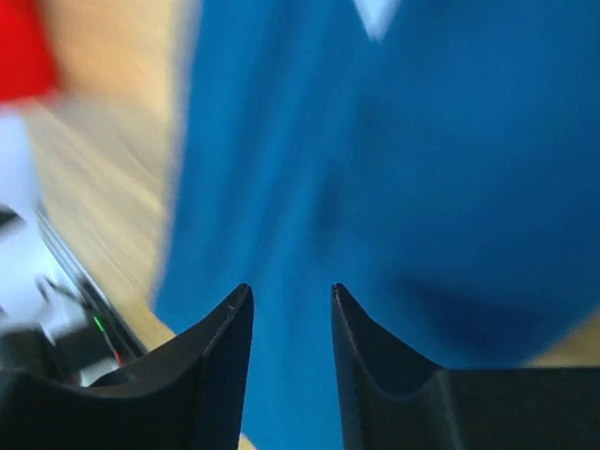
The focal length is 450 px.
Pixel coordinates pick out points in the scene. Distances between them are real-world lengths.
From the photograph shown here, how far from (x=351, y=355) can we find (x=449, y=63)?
85mm

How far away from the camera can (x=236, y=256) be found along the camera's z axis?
0.259 meters

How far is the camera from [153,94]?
0.282 m

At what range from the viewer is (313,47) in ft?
0.537

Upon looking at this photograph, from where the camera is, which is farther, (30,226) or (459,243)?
(30,226)

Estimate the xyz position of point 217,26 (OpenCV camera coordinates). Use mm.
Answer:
(-38, -90, 205)

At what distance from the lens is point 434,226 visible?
145mm

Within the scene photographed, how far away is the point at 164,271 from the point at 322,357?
17.5 centimetres

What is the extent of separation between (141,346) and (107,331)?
0.271 feet

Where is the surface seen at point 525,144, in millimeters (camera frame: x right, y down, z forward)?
(58, -21, 114)

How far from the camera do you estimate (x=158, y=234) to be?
0.350 m

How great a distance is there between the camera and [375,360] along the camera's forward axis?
0.269 ft

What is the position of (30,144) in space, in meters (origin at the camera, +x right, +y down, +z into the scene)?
(-0.374, -0.111, 0.620)

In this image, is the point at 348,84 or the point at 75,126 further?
the point at 75,126

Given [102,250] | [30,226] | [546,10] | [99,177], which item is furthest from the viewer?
[30,226]

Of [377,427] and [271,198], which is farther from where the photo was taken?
[271,198]

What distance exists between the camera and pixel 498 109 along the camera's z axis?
11.6 cm

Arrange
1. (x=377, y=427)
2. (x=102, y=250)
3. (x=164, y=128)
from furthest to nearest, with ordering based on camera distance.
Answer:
1. (x=102, y=250)
2. (x=164, y=128)
3. (x=377, y=427)

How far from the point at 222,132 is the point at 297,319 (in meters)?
0.104

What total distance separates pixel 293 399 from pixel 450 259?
15.5 centimetres

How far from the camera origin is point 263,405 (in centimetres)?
29.1

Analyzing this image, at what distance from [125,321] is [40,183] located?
0.276 m

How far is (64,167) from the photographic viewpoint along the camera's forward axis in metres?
0.515
